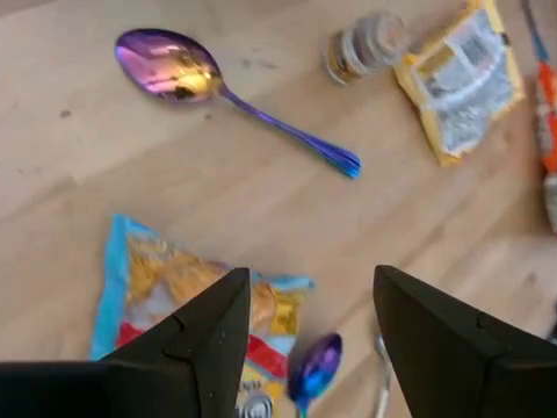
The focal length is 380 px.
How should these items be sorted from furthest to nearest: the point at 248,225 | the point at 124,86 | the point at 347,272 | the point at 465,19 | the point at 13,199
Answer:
the point at 465,19 → the point at 347,272 → the point at 248,225 → the point at 124,86 → the point at 13,199

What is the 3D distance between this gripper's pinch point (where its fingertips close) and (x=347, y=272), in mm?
212

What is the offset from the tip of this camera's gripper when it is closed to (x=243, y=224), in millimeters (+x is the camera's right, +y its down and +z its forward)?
(-34, -9, 156)

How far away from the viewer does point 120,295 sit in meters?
0.209

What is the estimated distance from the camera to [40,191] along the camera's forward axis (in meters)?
0.204

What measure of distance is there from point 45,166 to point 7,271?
0.059 metres

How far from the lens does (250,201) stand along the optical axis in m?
0.268

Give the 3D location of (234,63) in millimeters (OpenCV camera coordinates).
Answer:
(-30, -101, 262)

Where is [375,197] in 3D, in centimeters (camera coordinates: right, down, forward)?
(8.4, -1.0, 32.8)

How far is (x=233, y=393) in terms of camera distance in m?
0.084

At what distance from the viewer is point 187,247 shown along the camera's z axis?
24.5cm

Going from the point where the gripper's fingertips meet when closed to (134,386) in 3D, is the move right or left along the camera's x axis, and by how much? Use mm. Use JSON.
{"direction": "left", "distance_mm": 24}

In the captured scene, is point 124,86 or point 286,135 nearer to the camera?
point 124,86

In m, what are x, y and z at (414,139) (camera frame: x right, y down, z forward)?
(0.128, -0.065, 0.354)

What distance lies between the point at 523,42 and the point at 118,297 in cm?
51.3

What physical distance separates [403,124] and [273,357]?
0.235 metres

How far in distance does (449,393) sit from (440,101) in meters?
0.313

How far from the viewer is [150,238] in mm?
206

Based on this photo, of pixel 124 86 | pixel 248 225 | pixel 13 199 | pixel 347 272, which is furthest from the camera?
pixel 347 272

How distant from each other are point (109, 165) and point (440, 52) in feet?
0.926

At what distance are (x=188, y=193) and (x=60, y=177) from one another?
2.91 inches

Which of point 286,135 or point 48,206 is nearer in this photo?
point 48,206

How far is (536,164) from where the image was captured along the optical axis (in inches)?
18.26

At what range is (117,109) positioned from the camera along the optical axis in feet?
0.735

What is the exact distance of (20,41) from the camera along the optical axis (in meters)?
0.199

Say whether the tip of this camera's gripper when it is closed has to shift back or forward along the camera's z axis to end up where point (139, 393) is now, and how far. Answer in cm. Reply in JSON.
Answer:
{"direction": "back", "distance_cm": 6.9}

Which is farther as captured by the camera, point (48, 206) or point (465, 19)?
point (465, 19)
